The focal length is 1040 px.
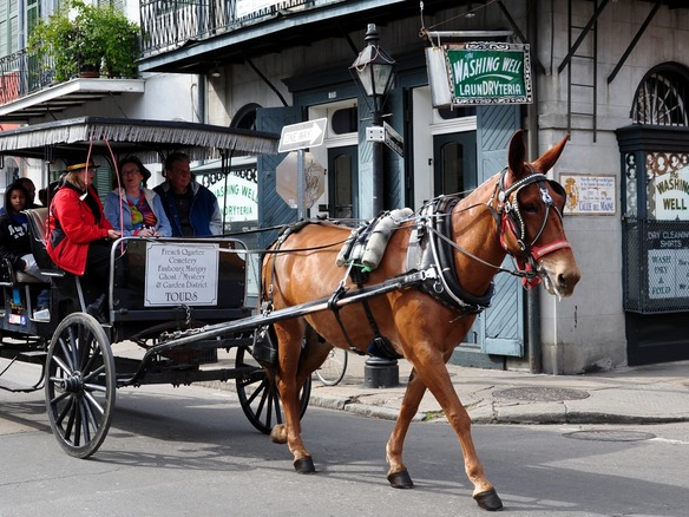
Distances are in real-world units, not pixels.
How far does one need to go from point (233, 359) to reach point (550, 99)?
5042 mm

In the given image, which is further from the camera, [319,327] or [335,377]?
[335,377]

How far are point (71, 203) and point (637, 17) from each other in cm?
778

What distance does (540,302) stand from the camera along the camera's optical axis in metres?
11.8

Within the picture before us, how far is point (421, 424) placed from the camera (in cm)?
919

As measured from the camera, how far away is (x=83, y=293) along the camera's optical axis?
7758 millimetres

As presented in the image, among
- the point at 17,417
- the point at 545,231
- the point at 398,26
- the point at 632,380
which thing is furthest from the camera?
the point at 398,26

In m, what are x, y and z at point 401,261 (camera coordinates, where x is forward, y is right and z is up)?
(6.33, 0.35, -0.02)

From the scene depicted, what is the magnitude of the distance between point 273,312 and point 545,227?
2151 mm

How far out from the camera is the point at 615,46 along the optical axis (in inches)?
485

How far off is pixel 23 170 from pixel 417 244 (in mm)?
13943

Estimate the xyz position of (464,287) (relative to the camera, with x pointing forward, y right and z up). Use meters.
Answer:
(6.00, 0.69, -0.17)

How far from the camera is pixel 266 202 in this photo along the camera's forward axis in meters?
15.3

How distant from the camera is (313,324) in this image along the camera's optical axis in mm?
6985

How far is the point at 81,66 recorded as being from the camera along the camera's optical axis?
18032mm

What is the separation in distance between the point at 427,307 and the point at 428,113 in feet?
25.2

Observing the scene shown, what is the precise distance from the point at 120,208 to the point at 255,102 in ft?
26.8

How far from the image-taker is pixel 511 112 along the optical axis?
11890 millimetres

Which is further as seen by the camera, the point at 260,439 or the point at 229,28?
the point at 229,28

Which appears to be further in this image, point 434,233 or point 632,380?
point 632,380

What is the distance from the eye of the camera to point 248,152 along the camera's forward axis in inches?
345

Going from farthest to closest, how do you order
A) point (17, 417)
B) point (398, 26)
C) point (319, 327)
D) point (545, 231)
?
point (398, 26) → point (17, 417) → point (319, 327) → point (545, 231)

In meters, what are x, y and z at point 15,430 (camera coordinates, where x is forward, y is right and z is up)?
(8.32, -2.66, -1.39)
